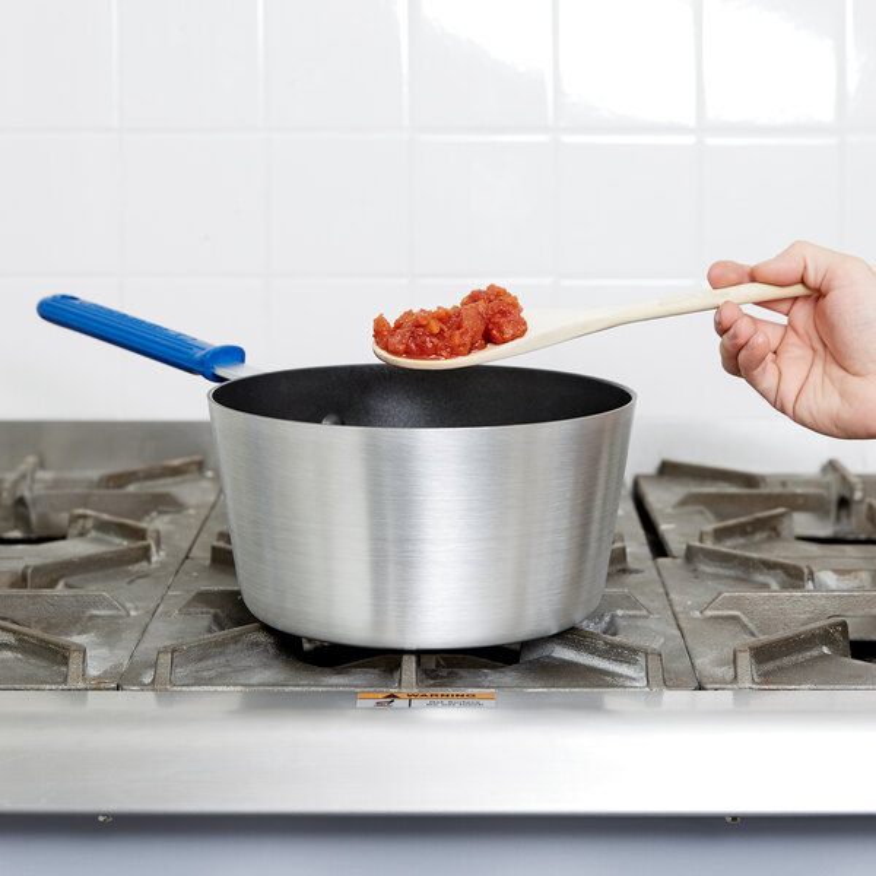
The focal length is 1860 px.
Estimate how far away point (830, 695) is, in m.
0.924
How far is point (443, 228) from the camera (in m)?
1.365
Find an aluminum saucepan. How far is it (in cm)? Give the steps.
Pixel: (403, 489)
Edges: (40, 310), (609, 546)
Size in the image = sqrt((609 - 40)^2 + (546 - 310)^2) = 616 px
Actual size: about 30.2 cm
Distance from the camera = focal length * actual size / size in the image = 1860 * 30.2 / 616 = 91.2 cm
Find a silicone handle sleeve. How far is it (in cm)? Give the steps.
Pixel: (139, 336)
Edges: (38, 304), (241, 362)
Size in the image = sqrt((241 - 38)^2 + (362 - 304)^2) = 211 px
Actual size: about 12.5 cm
Distance from the camera = focal length * actual size / size in the image = 1860 * 12.5 / 211 = 110.2 cm
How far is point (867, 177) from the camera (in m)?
1.353
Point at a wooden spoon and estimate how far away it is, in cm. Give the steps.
Pixel: (597, 319)
Edges: (378, 358), (808, 288)
Size in the image = sqrt((808 - 378)^2 + (358 - 288)^2) = 436 px
Actual size: about 24.1 cm
Distance from the camera = focal length * actual size / size in the image = 1860 * 24.1 / 436 = 102.8 cm
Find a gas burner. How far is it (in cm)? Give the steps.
Pixel: (279, 659)
Edges: (139, 646), (682, 641)
Size in the image = sqrt((682 - 139)^2 + (646 - 641)^2) = 543 px
Actual size: about 28.5 cm
Distance from the camera = focal length * actual size / size in the image = 1860 * 28.5 / 543 = 97.6 cm
